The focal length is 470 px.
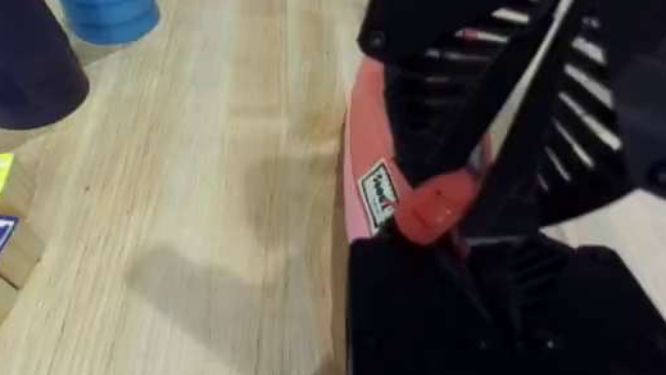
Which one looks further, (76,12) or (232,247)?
(76,12)

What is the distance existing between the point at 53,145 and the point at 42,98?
1.31 inches

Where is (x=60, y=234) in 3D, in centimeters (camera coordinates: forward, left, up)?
(28.9, 16.7, -2.9)

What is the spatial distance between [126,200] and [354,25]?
0.252 meters

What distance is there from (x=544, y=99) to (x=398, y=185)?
58 mm

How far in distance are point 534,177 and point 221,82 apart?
0.910 ft

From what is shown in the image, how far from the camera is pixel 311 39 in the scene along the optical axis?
41.2 centimetres

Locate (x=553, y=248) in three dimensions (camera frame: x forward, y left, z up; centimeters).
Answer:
(14.6, -6.9, -1.9)

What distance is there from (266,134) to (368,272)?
23.9 cm

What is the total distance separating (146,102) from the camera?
358 millimetres

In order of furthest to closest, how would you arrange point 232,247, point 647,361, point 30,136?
point 30,136, point 232,247, point 647,361

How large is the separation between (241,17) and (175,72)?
89mm

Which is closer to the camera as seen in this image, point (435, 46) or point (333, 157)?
point (435, 46)

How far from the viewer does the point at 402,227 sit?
0.157 metres

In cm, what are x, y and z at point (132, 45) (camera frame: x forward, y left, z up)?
(39.5, 16.8, 11.9)

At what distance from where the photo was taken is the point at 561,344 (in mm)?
100

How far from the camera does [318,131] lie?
34.9 centimetres

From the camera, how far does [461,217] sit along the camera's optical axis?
163mm

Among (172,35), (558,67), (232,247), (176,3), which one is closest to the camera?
(558,67)

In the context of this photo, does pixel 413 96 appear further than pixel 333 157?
No

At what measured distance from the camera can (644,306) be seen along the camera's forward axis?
0.364 ft

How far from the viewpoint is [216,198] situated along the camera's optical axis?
0.310m

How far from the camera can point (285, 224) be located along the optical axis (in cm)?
30.1
